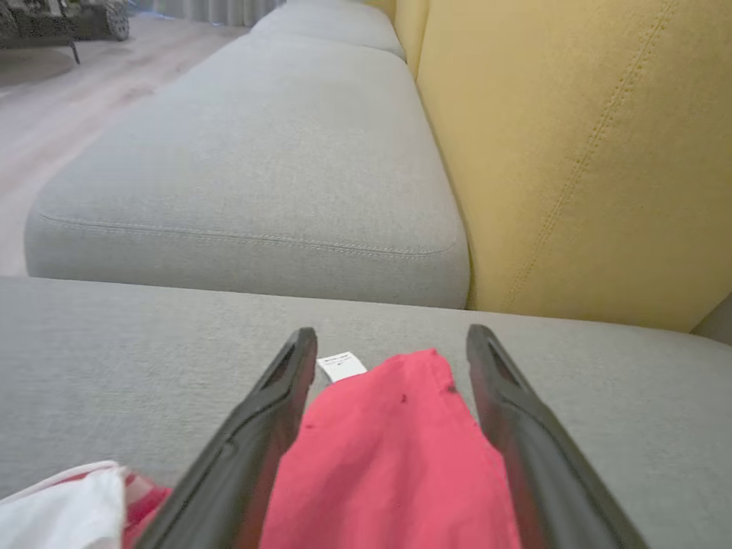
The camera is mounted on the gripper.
<question>Which of the small white label @ column 342, row 367 or the surface at column 334, row 272 is the shorter distance from the camera?
a) the surface at column 334, row 272
b) the small white label @ column 342, row 367</question>
<answer>b)</answer>
<question>Note to self: check how much farther the surface at column 191, row 141 is from the camera than the yellow backrest @ column 621, row 152.
a) 123 mm
b) 216 mm</question>
<answer>b)</answer>
<question>What's the z-distance of the surface at column 327, row 252 from the camera?
a) 425 mm
b) 213 mm</question>
<answer>a)</answer>
<question>How far does the surface at column 379, row 100 lie from the point of view of this shot?
a) 726 mm
b) 289 mm
c) 458 mm</question>
<answer>a)</answer>
<question>Work out which of the surface at column 388, row 93 and the surface at column 207, row 192 is closer to the camera.
a) the surface at column 388, row 93
b) the surface at column 207, row 192</question>
<answer>b)</answer>
<question>How far would I have to move to get from the small white label @ column 342, row 367 to the yellow backrest @ column 621, row 152 in a straight line?
a) 61 mm
b) 605 mm
c) 131 mm
d) 281 mm</question>
<answer>d)</answer>
<question>Estimate how far from the lens the surface at column 17, row 482 is.
a) 390 mm
b) 85 mm
c) 833 mm
d) 183 mm</question>
<answer>d)</answer>
<question>how far is it the surface at column 191, row 141 to the surface at column 17, row 482
a) 137 mm
b) 77 mm
c) 245 mm
d) 438 mm</question>
<answer>d)</answer>
